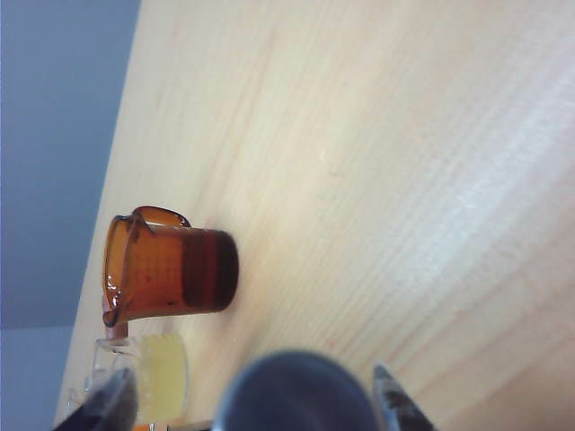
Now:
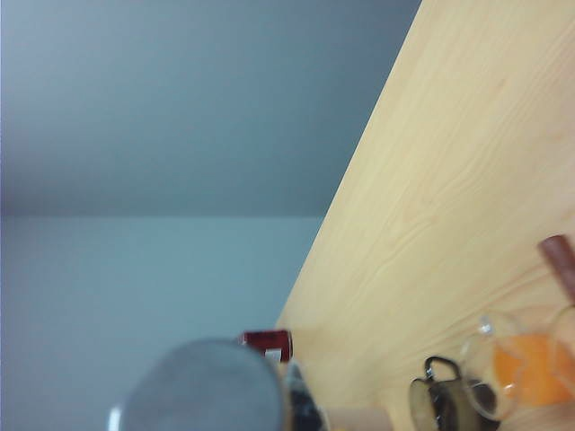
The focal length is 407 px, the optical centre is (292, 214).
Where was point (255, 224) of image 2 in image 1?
[59, 334]
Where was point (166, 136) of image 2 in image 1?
out of view
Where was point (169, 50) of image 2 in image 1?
out of view
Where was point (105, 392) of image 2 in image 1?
out of view
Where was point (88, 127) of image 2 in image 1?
out of view
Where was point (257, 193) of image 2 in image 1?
[61, 299]
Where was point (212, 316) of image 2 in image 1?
out of view
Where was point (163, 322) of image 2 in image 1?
out of view
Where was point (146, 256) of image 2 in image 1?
out of view
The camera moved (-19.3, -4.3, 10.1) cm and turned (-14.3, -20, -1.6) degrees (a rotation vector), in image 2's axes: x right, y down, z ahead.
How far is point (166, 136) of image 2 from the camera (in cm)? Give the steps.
In image 1: out of view, so can't triangulate
Depth ≈ 198.6 cm
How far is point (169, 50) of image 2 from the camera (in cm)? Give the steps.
In image 1: out of view, so can't triangulate
Depth ≈ 163.2 cm
